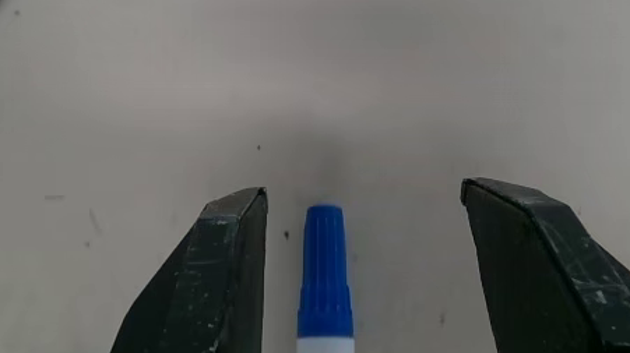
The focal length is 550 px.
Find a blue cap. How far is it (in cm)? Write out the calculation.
Position in the image: (323, 314)
Endpoints: (325, 205), (325, 335)
Span in pixels = 335 - 205 = 130 px
True span ≈ 3.4 cm
Distance from the camera = focal length · true span / span in pixels = 550 · 3.4 / 130 = 14.4 cm
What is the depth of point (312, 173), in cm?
16.3
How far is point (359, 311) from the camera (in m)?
0.148
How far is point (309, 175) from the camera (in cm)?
16.3
